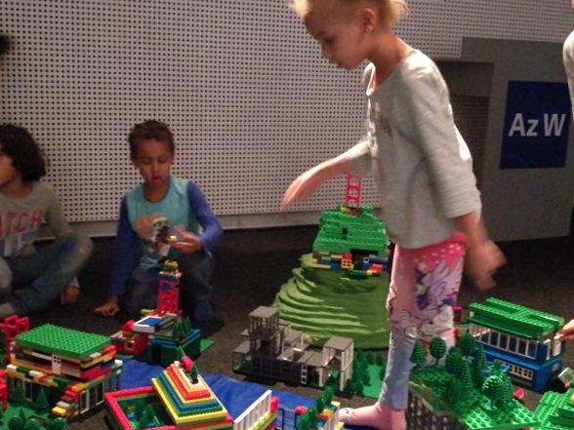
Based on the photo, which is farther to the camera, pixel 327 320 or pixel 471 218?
pixel 327 320

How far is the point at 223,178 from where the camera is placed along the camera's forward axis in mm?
5096

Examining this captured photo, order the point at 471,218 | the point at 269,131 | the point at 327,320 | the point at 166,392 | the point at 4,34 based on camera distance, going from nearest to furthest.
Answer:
1. the point at 471,218
2. the point at 166,392
3. the point at 327,320
4. the point at 4,34
5. the point at 269,131

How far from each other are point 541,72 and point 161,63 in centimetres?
248

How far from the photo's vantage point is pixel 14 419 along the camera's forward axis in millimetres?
2260

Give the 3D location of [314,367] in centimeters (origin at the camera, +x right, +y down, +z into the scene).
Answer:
(10, 56, 277)

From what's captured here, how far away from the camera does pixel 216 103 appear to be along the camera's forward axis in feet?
16.3

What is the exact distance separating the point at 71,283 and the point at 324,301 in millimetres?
1278

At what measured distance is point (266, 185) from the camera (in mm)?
5250

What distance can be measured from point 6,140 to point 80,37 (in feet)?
4.43

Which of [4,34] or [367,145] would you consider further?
[4,34]

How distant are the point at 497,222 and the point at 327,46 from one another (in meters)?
3.40

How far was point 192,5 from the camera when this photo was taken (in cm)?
476

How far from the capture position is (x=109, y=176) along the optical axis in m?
4.77

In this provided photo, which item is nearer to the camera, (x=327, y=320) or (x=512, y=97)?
(x=327, y=320)

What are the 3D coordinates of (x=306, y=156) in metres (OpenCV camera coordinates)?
(0.13, -0.41, 5.35)

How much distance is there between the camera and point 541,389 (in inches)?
110

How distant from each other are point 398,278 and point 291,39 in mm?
3234

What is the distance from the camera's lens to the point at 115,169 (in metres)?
4.78

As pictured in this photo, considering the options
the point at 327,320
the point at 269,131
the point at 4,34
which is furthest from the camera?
the point at 269,131

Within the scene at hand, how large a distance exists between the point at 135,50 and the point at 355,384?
2.82 meters

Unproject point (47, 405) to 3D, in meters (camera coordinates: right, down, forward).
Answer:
(-0.80, 0.63, 2.48)

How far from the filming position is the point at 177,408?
231cm
